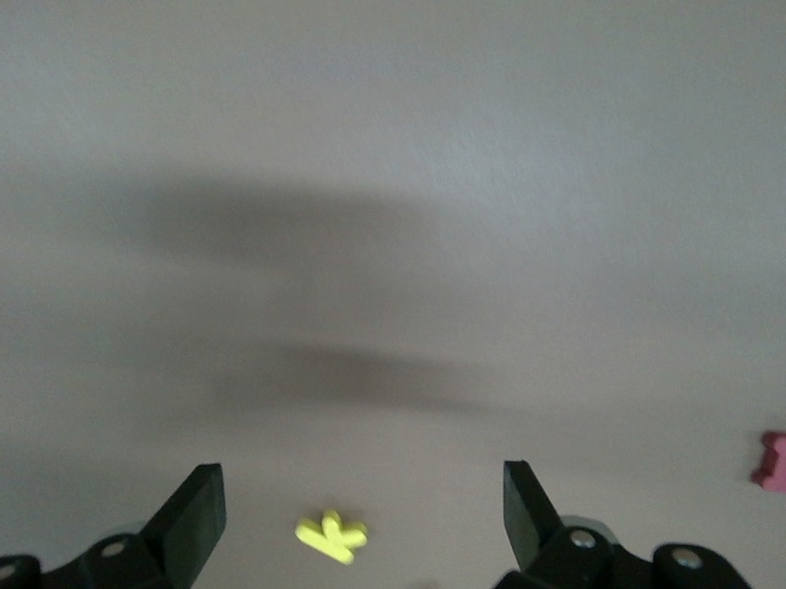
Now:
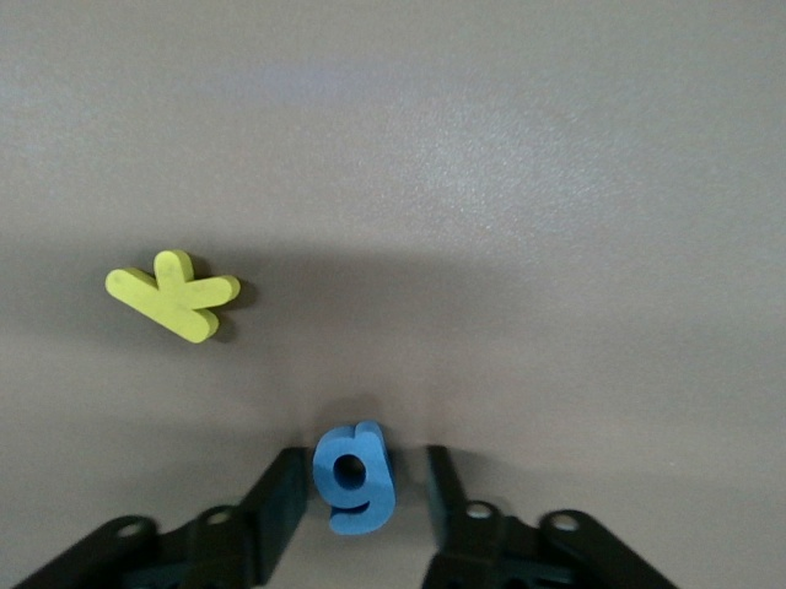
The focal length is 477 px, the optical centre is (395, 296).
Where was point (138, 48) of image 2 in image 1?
[317, 422]
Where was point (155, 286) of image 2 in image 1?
[324, 536]
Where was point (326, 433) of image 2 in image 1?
out of view
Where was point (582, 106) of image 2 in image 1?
[552, 446]
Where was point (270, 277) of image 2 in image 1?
[384, 526]
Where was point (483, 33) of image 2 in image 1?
[500, 414]
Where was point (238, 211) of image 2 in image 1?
[368, 496]
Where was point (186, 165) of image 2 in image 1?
[340, 475]
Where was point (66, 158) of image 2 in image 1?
[276, 473]
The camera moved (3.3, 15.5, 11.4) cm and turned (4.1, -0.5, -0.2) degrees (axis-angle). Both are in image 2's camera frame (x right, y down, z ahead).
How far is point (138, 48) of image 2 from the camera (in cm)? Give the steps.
Match in image 1: (317, 422)
Lens distortion: small
Corrected for the turn = (317, 422) rotated by (-4.1, 0.5, 0.2) degrees = (319, 459)
Shift in y = 459 - 48 = 411 px
Pixels from centre = 459 - 296 = 163 px
Depth = (focal length * move down - pixels from centre * move ahead) / shift = (477 * 15.5 - 163 * 11.4) / 411 = (7393.5 - 1858.2) / 411 = 5535.3 / 411 = 13.5 cm
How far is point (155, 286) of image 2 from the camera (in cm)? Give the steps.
Match in image 1: (324, 536)
Lens distortion: small
Corrected for the turn = (324, 536) rotated by (-4.1, 0.5, 0.2) degrees = (325, 580)
Shift in y = 580 - 286 = 294 px
Pixels from centre = 580 - 296 = 284 px
Depth = (focal length * move down - pixels from centre * move ahead) / shift = (477 * 15.5 - 284 * 11.4) / 294 = (7393.5 - 3237.6) / 294 = 4155.9 / 294 = 14.1 cm
